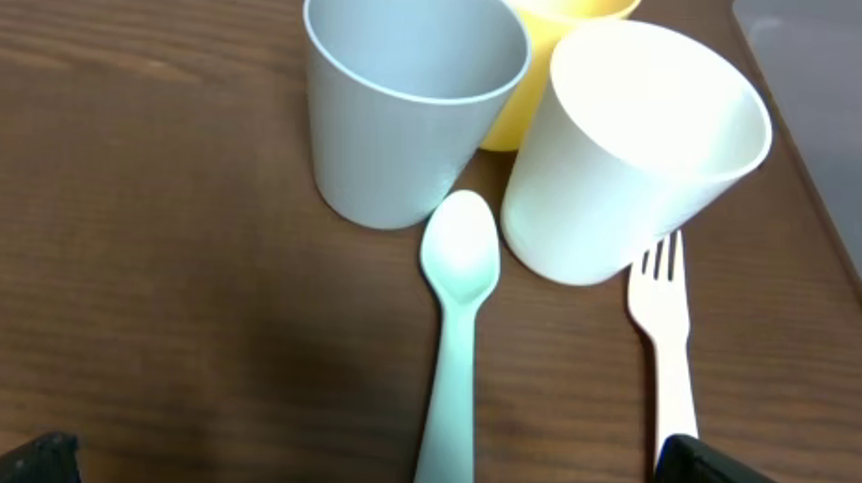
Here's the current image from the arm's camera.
Sideways direction to move the gripper away from the spoon at (458, 247)?

left

So if the arm pushes the gripper 0.06 m forward, do the fingertips end up past the spoon at (458, 247) or not?

no

